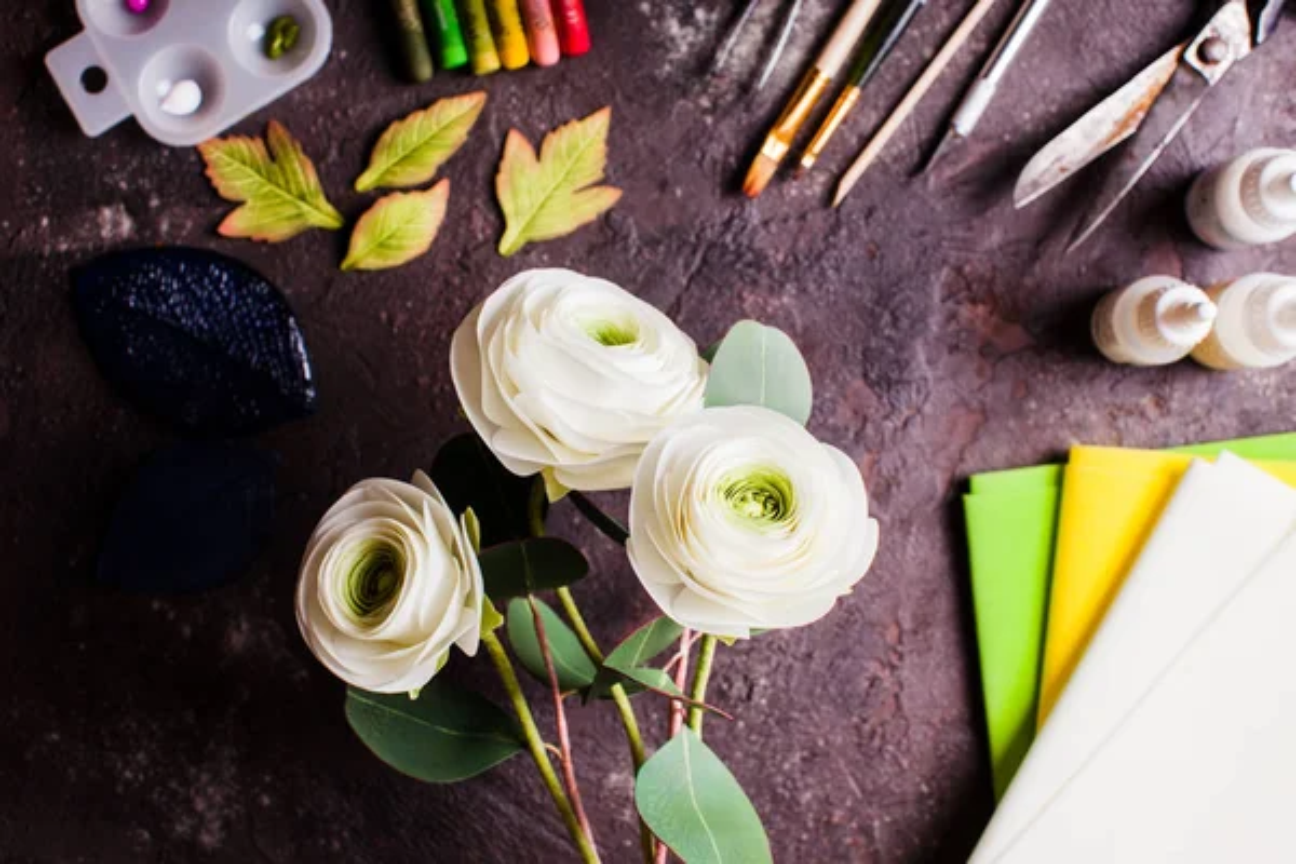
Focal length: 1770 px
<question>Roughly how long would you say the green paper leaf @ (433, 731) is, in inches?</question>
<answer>1.9</answer>
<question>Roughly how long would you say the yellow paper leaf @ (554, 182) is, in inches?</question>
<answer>2.3</answer>
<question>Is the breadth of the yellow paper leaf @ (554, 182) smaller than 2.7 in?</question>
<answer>yep</answer>
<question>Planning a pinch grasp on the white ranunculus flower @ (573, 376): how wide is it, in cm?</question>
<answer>5.7</answer>
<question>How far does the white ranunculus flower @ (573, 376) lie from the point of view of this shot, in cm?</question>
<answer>39.3</answer>
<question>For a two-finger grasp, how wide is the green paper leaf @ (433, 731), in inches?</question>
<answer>1.1</answer>
